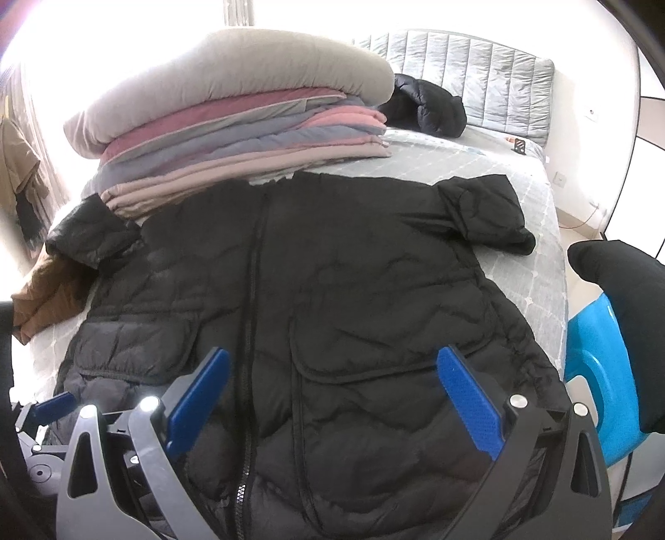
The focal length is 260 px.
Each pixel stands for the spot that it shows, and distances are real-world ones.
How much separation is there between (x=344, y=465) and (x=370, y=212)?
406 mm

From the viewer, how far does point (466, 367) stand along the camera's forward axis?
0.299 ft

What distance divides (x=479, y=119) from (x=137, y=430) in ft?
6.108

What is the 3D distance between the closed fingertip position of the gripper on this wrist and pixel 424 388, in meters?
0.124

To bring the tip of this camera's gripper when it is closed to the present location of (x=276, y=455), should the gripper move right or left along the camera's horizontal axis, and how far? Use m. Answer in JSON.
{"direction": "left", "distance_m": 0.050}

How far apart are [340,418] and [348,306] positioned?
14.2cm

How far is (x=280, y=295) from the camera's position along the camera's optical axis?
0.326 meters

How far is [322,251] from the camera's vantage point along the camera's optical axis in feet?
1.256

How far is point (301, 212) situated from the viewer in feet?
1.567

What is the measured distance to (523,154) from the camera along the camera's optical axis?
3.197 feet

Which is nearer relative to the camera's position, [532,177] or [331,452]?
[331,452]

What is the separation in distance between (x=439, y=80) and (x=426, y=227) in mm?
1529

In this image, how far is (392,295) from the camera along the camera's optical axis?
319 millimetres

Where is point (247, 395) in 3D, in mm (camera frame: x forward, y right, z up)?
(225, -84, -115)

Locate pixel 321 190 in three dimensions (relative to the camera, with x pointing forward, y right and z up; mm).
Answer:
(551, -26, 197)

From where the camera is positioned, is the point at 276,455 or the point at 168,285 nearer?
the point at 276,455

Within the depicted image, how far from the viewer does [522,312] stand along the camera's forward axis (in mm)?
309

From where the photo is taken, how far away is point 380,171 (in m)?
0.675

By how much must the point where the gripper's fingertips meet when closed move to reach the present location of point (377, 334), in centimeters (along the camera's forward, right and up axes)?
(11.2, 4.2, -1.7)

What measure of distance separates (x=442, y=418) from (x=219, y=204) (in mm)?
557

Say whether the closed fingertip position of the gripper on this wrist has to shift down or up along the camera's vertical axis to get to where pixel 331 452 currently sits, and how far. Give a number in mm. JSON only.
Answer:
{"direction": "down", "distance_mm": 104}

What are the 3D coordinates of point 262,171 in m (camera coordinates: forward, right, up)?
(0.655, -0.196, 0.300)

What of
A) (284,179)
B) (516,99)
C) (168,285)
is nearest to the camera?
(168,285)

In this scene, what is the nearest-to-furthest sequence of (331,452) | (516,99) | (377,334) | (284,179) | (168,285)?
(331,452)
(377,334)
(168,285)
(284,179)
(516,99)

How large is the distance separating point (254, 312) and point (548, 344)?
411mm

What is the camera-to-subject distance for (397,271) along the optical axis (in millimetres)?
349

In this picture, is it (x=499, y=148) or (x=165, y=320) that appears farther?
(x=499, y=148)
